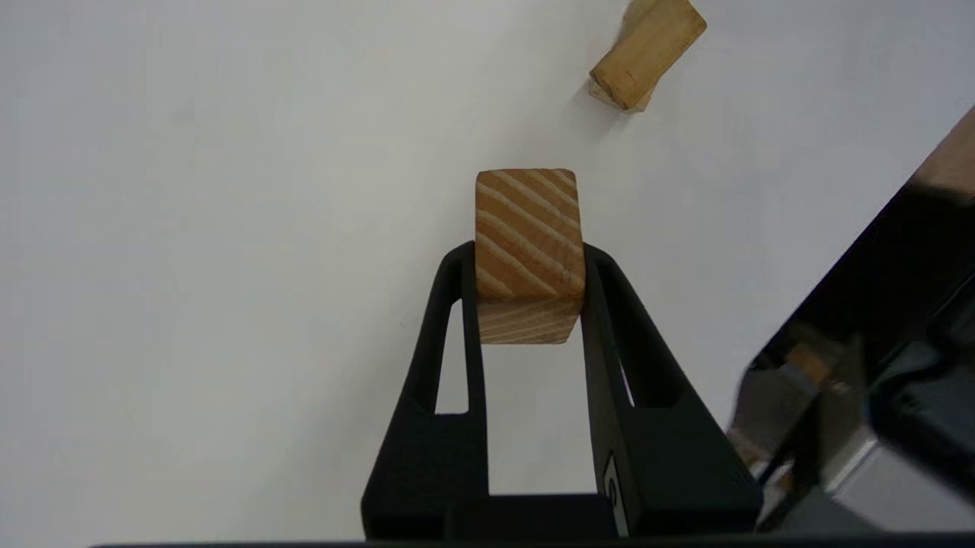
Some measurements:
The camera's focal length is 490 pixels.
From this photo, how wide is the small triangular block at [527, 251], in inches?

Maybe 1.0 inches.

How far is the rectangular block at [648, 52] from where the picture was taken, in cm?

Around 27.3 centimeters.

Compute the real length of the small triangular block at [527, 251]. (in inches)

1.8 inches or so.

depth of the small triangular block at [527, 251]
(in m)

0.110 meters from the camera.

